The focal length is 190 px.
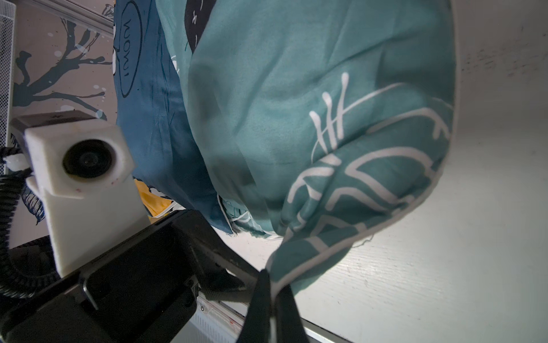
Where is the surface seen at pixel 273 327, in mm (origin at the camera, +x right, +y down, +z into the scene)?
(1, 56, 74)

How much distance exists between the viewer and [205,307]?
0.452 m

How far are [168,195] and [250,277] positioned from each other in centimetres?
31.7

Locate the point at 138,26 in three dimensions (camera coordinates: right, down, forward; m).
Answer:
(-0.253, -0.254, 0.363)

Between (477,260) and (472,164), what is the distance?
3.19 inches

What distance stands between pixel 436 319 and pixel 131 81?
0.552 m

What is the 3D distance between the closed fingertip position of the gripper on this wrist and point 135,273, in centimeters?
8.1

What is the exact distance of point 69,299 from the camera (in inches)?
3.38

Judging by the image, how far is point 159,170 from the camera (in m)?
0.358

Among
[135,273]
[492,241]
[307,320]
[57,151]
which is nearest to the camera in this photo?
[57,151]

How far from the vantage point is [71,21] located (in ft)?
2.023

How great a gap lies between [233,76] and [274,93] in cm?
4.2

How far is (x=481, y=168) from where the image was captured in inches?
6.79

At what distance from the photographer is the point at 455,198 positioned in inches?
7.21

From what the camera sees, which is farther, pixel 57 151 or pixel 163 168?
pixel 163 168

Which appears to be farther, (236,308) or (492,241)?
(236,308)

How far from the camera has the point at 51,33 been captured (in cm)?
58.6

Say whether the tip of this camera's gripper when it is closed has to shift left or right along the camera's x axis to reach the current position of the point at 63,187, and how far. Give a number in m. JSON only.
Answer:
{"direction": "left", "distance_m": 0.101}

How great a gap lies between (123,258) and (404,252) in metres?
0.251

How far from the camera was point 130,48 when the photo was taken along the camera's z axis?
37.2 centimetres

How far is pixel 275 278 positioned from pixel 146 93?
393 mm

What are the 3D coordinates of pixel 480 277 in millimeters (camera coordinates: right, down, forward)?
(188, 90, 172)

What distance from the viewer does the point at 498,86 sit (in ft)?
0.547

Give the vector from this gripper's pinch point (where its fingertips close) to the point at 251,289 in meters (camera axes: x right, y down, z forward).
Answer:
(-0.013, 0.019, 0.025)

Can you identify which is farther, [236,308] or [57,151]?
[236,308]

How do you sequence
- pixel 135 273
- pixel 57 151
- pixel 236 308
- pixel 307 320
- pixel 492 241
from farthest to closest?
pixel 236 308, pixel 307 320, pixel 492 241, pixel 135 273, pixel 57 151

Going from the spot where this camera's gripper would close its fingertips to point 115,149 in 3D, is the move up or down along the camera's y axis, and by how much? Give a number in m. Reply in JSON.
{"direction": "up", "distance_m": 0.061}
